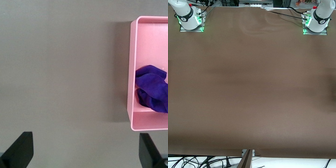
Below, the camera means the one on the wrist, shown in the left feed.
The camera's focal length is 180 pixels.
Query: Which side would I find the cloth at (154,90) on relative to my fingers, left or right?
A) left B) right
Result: B
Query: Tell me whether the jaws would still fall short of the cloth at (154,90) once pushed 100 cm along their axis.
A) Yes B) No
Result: B
